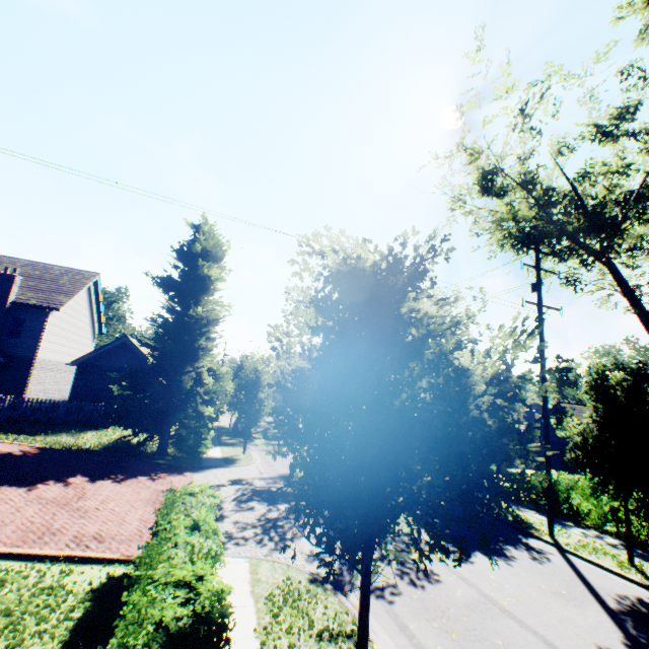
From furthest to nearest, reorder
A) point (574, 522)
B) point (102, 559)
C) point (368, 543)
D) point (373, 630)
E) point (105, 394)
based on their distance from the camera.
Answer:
point (105, 394) > point (574, 522) > point (102, 559) > point (373, 630) > point (368, 543)

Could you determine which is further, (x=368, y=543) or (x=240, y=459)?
(x=240, y=459)

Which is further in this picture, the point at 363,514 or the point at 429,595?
the point at 429,595

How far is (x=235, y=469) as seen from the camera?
58.2ft

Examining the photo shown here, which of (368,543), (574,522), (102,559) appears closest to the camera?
(368,543)

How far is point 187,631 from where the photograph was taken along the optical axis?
3.55m

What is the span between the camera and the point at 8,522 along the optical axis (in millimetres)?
8156

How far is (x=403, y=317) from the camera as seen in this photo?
17.5ft

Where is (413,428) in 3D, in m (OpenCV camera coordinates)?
(1.14, 1.34, 4.18)

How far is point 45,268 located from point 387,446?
3258 cm

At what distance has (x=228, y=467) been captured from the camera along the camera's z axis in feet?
58.4

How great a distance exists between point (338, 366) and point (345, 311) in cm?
86

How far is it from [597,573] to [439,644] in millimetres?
7185

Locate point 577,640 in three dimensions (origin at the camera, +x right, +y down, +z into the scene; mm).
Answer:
(5153, 6434, 6609)

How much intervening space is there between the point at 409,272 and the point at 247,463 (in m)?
17.5

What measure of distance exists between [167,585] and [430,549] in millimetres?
3747

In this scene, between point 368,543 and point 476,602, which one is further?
point 476,602

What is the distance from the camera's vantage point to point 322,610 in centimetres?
658

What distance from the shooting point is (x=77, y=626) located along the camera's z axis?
5.36 metres

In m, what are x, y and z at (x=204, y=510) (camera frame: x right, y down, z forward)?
(-2.39, 3.70, 6.46)

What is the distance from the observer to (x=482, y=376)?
4.38m

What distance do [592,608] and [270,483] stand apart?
12087 mm

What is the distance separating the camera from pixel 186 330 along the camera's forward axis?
1802 cm
